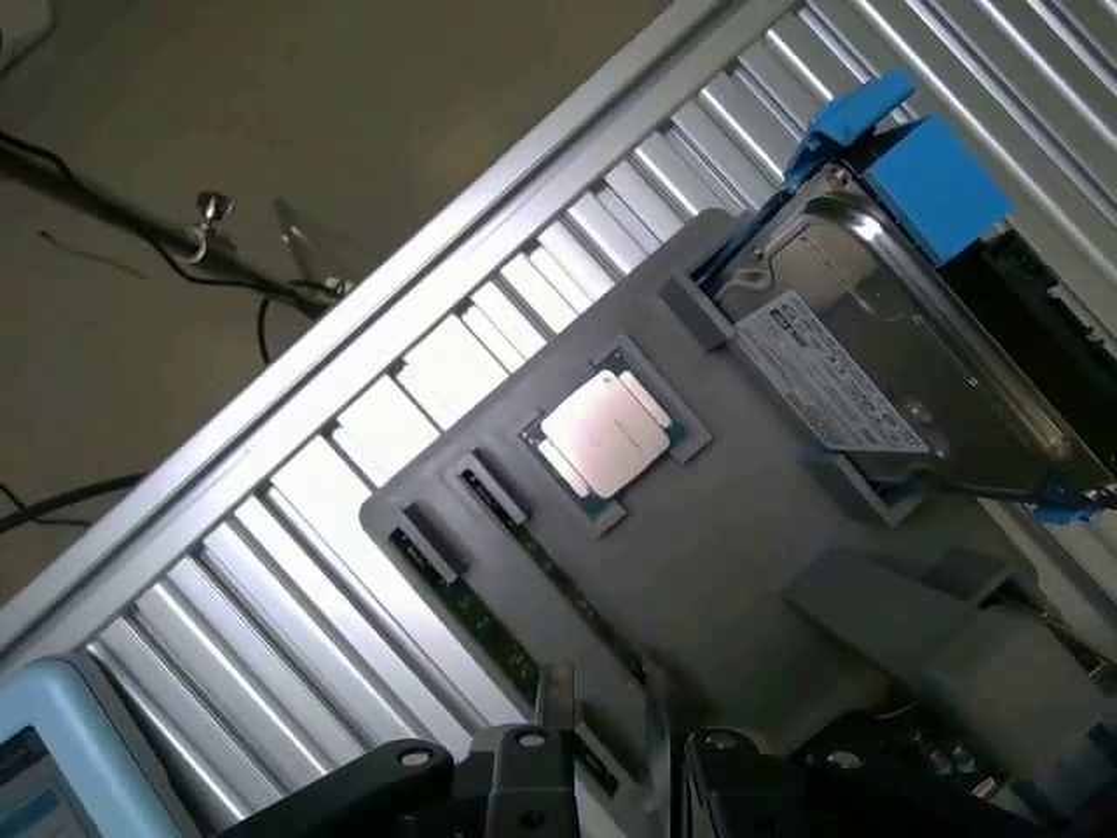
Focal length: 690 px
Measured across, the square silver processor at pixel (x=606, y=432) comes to 5 cm.
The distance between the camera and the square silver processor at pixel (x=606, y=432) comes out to 28 cm.
